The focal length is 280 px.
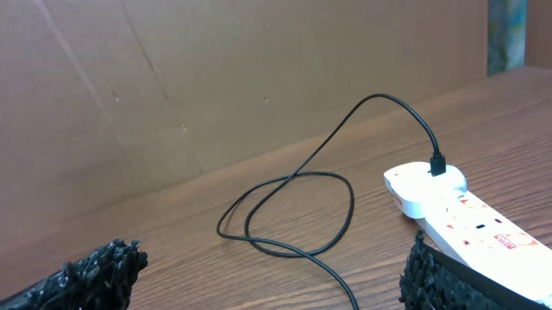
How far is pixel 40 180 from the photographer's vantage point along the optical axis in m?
0.642

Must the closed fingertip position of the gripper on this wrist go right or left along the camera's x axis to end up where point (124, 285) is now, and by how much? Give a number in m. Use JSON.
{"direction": "left", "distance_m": 0.046}

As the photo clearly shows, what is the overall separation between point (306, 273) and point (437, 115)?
1.324 feet

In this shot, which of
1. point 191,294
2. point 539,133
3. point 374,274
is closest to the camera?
point 374,274

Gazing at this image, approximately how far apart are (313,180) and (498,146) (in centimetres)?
26.8

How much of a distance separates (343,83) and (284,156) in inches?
7.84

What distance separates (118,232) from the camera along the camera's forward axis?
54.6cm

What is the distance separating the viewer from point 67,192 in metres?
0.659

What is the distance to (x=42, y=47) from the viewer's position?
1.761 ft

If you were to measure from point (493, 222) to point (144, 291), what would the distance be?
0.415 meters

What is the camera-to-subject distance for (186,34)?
540 mm

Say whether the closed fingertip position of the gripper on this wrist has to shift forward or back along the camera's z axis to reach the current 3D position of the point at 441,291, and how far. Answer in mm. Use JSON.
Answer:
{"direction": "back", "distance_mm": 17}

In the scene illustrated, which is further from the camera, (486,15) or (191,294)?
(486,15)

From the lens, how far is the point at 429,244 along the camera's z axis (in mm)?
291

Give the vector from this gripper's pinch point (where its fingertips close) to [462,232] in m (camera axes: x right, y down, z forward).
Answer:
(0.179, 0.039, 0.168)

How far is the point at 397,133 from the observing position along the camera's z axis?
515 millimetres

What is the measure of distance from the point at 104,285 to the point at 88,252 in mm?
550

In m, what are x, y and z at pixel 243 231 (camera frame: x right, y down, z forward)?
(-0.044, 0.115, 0.416)

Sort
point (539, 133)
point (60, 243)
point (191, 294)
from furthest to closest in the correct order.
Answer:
point (60, 243) > point (539, 133) > point (191, 294)

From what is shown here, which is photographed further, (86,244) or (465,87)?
(465,87)

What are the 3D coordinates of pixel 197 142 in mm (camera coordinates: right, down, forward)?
(-171, -25, 628)

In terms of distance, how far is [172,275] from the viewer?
1.256 ft

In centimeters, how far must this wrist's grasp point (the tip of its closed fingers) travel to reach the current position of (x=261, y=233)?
31.4

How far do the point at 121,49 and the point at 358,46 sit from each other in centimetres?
47.1

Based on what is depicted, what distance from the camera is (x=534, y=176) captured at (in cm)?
32.3

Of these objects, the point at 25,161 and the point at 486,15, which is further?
the point at 25,161

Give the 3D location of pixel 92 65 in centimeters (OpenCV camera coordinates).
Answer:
(-36.1, -17.8, 55.4)
